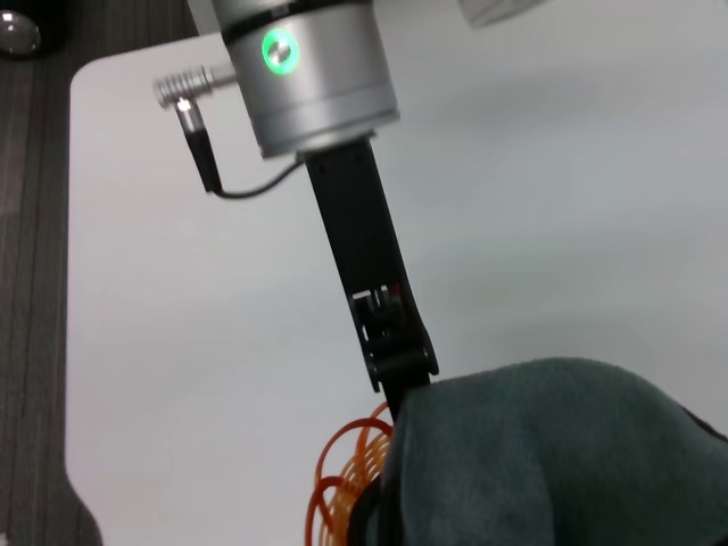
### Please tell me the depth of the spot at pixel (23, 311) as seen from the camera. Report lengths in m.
1.303 metres

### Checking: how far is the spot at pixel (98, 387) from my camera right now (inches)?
16.9 inches

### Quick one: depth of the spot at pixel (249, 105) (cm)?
21.9 centimetres

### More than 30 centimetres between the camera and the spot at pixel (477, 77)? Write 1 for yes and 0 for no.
1

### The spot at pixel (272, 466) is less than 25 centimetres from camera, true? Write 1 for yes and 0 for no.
0

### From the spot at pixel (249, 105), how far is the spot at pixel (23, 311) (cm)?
122.7 centimetres

